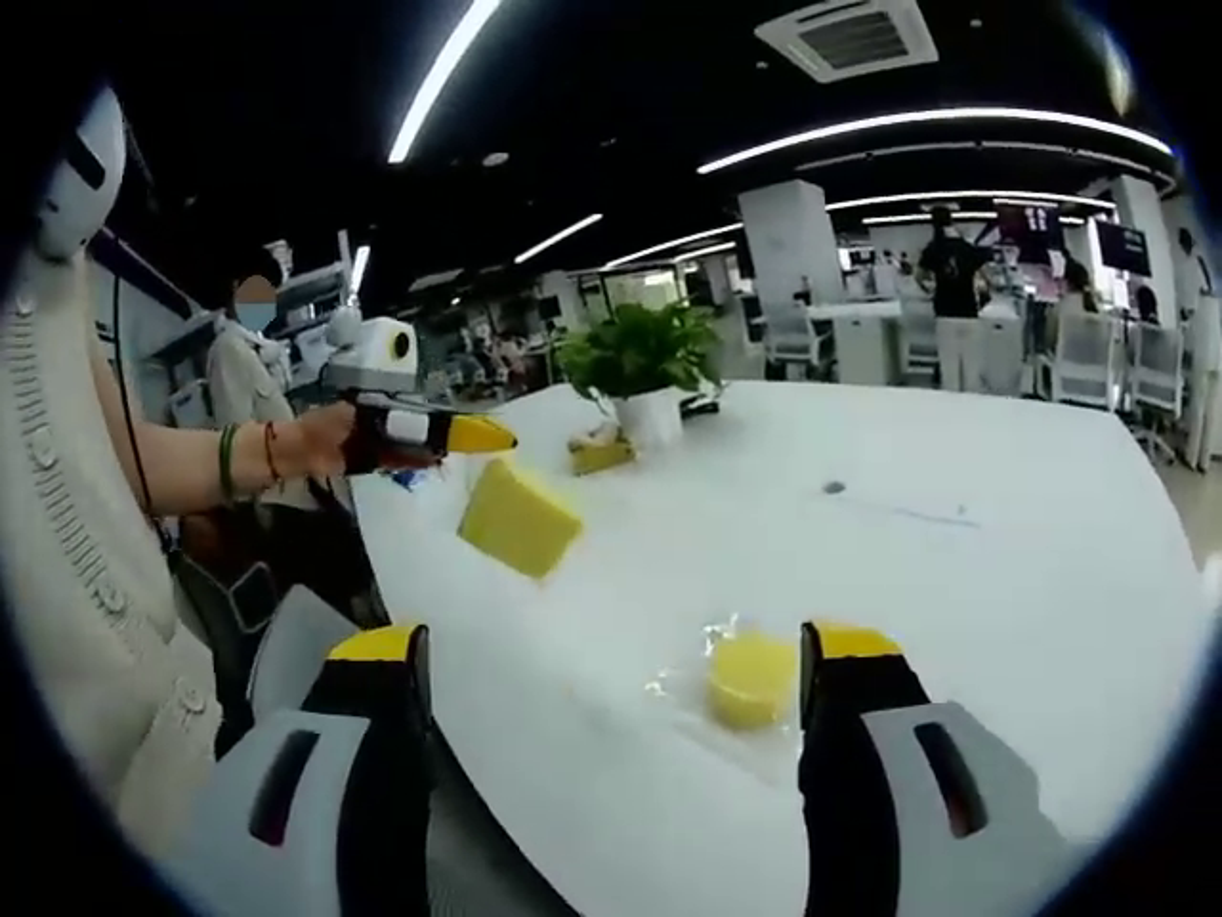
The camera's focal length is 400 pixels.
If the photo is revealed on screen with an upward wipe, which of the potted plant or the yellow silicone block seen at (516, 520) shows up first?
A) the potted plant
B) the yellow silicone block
B
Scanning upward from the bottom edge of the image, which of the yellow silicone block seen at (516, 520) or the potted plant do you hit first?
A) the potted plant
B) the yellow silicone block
B
